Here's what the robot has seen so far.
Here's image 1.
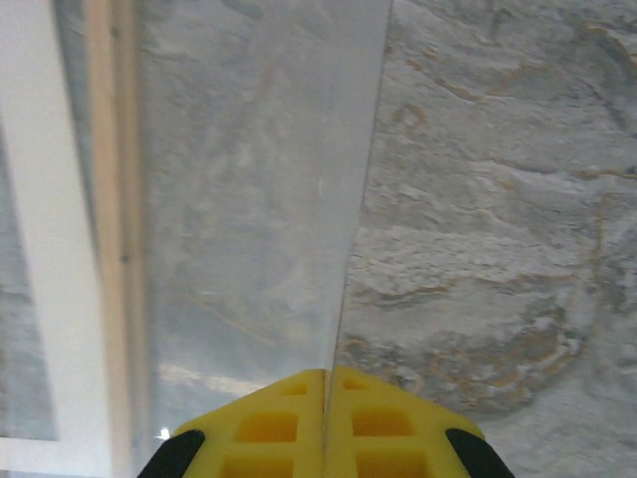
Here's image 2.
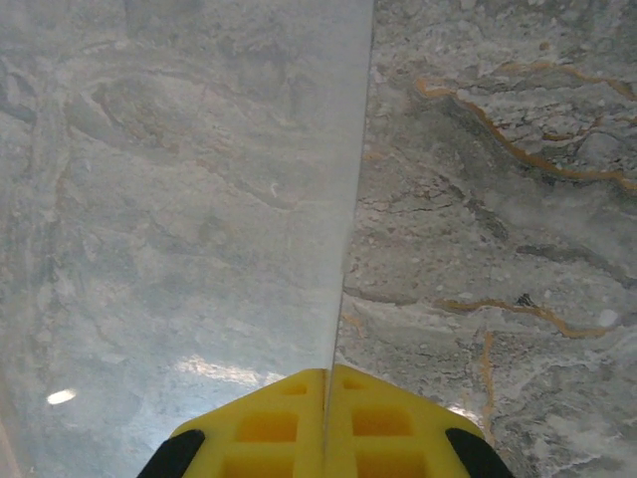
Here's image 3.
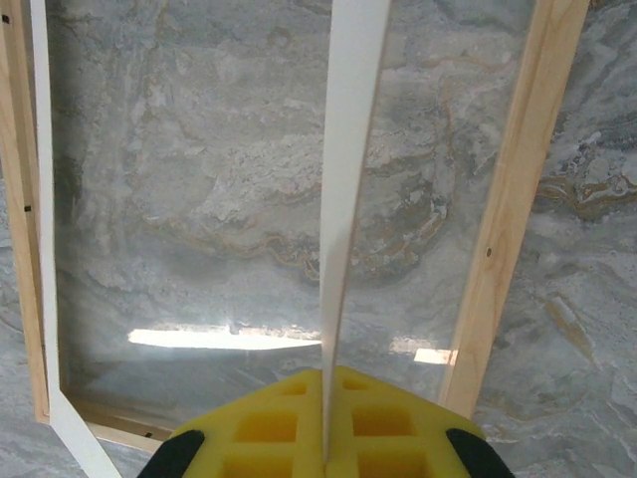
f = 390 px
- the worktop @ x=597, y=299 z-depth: 8.9 inches.
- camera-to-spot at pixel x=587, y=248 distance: 8.7 inches.
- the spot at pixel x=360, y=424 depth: 2.8 inches.
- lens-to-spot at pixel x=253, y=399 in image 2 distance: 2.9 inches.
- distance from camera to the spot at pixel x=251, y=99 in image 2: 4.8 inches.
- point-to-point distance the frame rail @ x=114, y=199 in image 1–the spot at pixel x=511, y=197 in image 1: 8.5 inches.
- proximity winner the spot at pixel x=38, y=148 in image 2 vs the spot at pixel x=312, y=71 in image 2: The spot at pixel x=312, y=71 in image 2.
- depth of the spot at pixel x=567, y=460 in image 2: 4.7 inches.
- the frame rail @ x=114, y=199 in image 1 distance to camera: 8.9 inches.
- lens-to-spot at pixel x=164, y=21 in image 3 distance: 9.1 inches.
